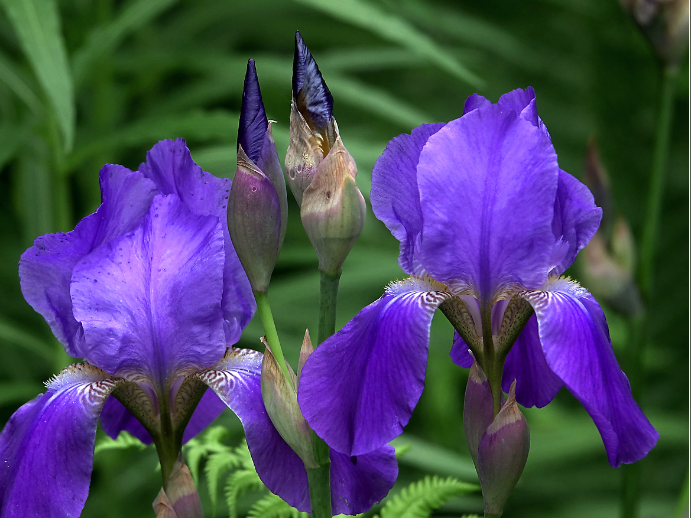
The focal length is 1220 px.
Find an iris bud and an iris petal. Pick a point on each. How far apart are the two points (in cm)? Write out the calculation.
Iris bud: pixel (321, 168), depth ≈ 34.9 cm
Iris petal: pixel (487, 203), depth ≈ 35.5 cm
Offset in the image plane ≈ 4.9 cm
Depth offset = 35.5 − 34.9 = 0.6 cm
Total distance = √(offset in the image plane² + depth offset²) = √(4.9² + 0.6²) = 4.9 cm
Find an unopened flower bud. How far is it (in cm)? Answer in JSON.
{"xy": [257, 192], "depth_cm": 35.5}
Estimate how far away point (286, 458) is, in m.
0.367
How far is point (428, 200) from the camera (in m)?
0.355
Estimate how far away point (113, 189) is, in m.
0.372
